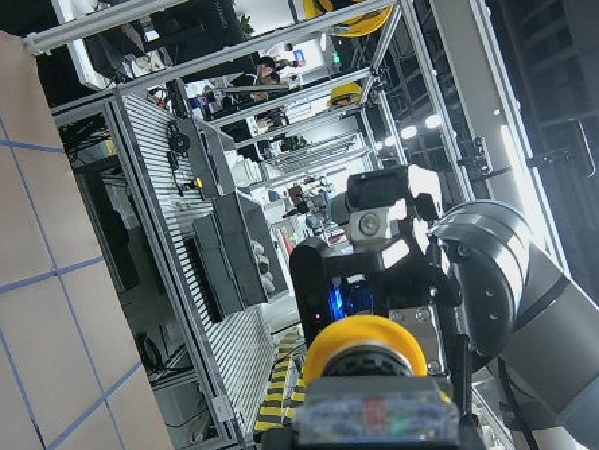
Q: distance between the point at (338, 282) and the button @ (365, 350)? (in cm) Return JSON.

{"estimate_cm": 11.1}

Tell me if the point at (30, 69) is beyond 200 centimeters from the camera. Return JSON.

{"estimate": false}

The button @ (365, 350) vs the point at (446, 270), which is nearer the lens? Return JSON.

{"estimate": "button @ (365, 350)"}

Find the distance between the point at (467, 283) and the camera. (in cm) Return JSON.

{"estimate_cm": 31.1}

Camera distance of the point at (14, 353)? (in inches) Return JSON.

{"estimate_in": 34.2}

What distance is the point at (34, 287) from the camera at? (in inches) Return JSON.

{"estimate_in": 38.4}

